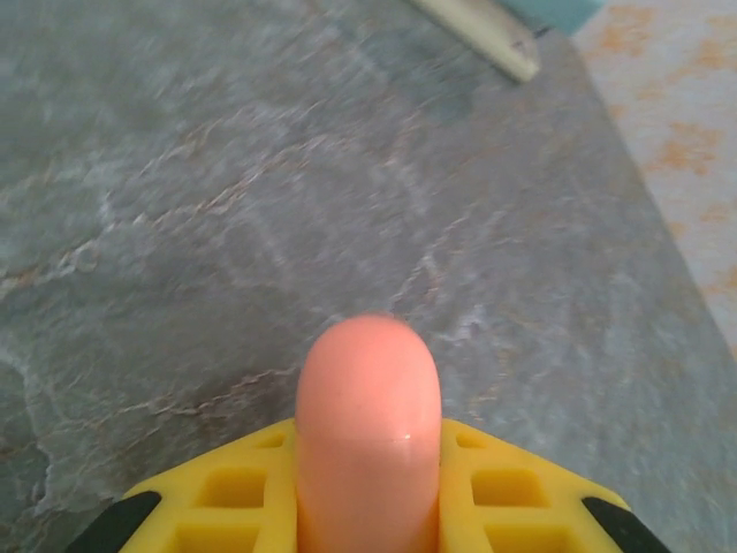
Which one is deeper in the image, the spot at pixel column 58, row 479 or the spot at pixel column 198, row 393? the spot at pixel column 198, row 393
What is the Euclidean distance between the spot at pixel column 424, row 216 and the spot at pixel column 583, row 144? roughly 9.2 inches
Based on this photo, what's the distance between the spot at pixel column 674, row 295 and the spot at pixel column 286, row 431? roughly 15.4 inches
